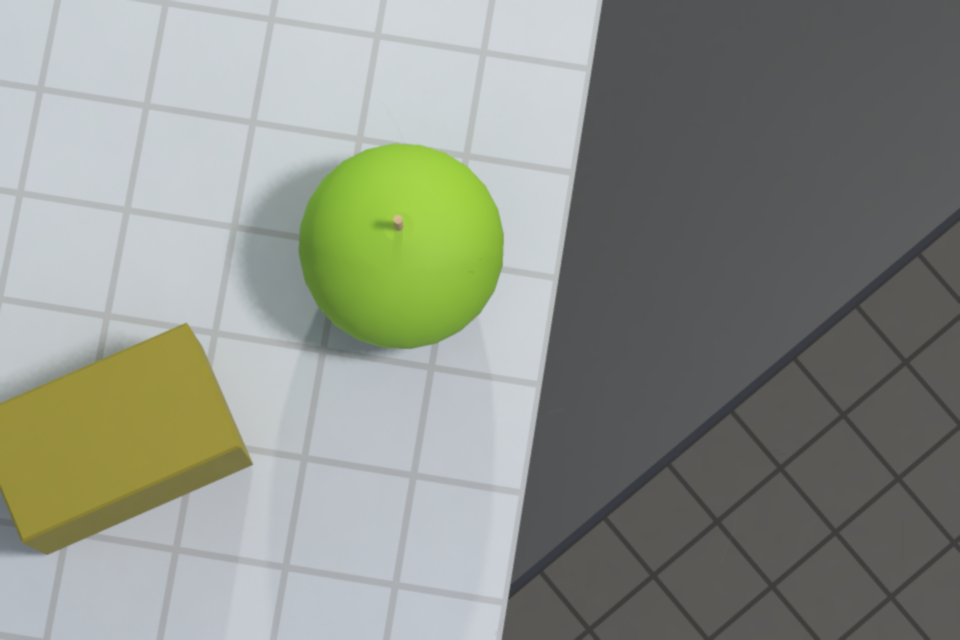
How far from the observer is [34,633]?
767 mm

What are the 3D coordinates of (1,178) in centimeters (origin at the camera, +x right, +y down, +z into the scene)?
(-14.6, -4.3, 79.0)

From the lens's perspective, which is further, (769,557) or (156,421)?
(769,557)

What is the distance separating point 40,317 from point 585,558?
0.881 meters

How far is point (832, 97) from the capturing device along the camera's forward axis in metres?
0.796

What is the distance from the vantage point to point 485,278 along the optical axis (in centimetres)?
74.4

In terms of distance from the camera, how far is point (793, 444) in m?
1.640

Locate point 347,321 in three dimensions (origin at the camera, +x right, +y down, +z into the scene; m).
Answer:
(-0.038, 0.000, 0.746)

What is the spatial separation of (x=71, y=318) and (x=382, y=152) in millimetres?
113

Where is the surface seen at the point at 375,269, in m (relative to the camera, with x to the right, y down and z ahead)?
(-0.030, -0.014, 0.732)

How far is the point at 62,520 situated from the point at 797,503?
37.88 inches

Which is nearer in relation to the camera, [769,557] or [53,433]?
[53,433]

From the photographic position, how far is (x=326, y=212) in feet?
2.428

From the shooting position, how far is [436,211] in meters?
0.734

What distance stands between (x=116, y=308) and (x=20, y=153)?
5.7 centimetres

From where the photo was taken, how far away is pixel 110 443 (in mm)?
731

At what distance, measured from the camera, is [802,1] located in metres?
0.801

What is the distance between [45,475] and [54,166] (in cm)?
11.0

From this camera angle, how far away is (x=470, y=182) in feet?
2.448

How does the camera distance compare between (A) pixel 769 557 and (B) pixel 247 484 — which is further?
(A) pixel 769 557

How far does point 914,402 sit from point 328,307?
955 mm
